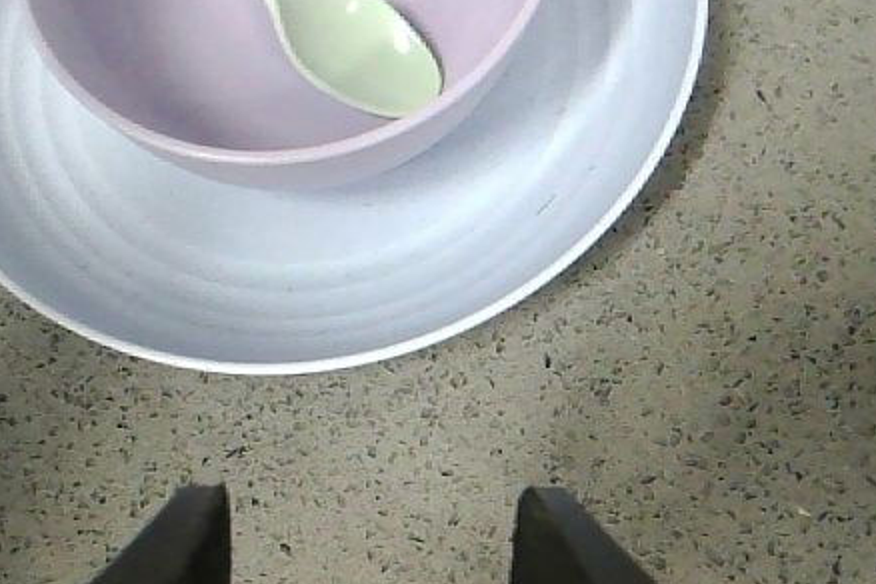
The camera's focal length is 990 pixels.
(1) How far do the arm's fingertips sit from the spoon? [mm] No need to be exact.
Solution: 193 mm.
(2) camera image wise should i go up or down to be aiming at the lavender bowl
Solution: Up.
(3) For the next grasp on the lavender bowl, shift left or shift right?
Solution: Left.
